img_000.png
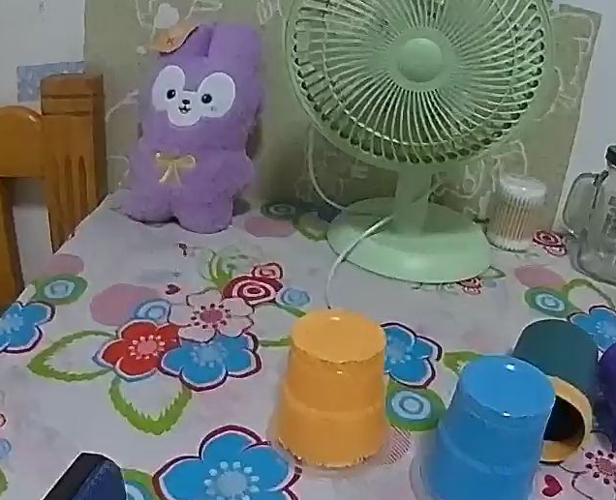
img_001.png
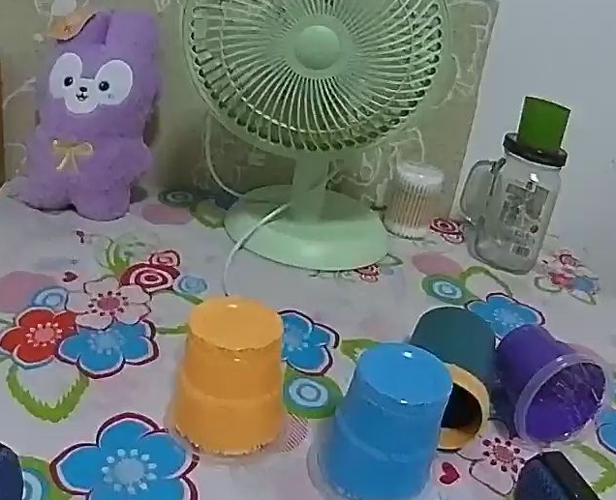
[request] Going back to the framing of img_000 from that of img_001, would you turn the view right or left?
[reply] left
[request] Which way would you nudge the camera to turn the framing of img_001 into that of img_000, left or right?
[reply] left
